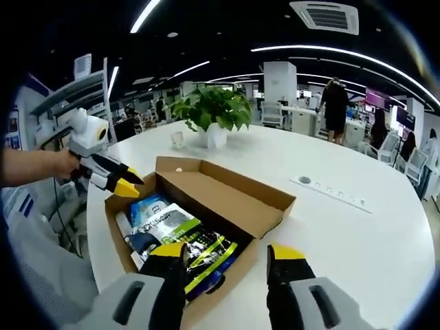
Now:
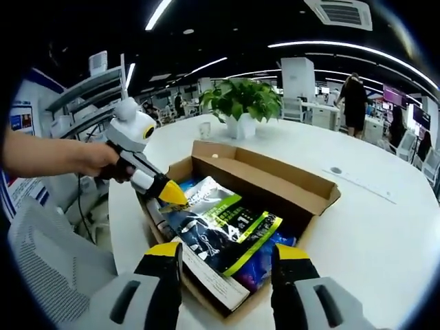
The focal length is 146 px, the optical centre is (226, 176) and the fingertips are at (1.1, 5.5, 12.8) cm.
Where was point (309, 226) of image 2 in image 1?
[245, 251]
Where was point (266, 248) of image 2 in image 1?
[216, 273]
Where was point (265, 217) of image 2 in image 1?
[219, 243]
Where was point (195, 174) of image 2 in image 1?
[159, 190]
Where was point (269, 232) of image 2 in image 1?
[221, 257]
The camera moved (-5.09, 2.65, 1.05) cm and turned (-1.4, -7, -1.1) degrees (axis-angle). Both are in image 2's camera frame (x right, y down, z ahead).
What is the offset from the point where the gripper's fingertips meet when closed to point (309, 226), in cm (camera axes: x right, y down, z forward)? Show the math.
Match in image 1: (245, 251)
Lens distortion: too large to triangulate
Estimated depth ~ 13.6 cm
Right of the camera ~ 9.3 cm
Down from the camera ~ 5.5 cm
Offset = (right, down, depth) - fingertips = (9.3, 5.5, 13.6) - (1.1, 5.5, 12.8) = (8.2, 0.0, 0.8) cm
If I closed now, would that point be between the fingertips? no
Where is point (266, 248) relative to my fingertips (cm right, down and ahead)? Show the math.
Match in image 1: (216, 273)
Lens distortion: too large to triangulate
Estimated depth ~ 14.9 cm
Right of the camera ~ 4.6 cm
Down from the camera ~ 8.3 cm
Offset = (right, down, depth) - fingertips = (4.6, 8.3, 14.9) - (1.1, 5.5, 12.8) = (3.5, 2.8, 2.1) cm
If I closed now, would that point be between the fingertips? no
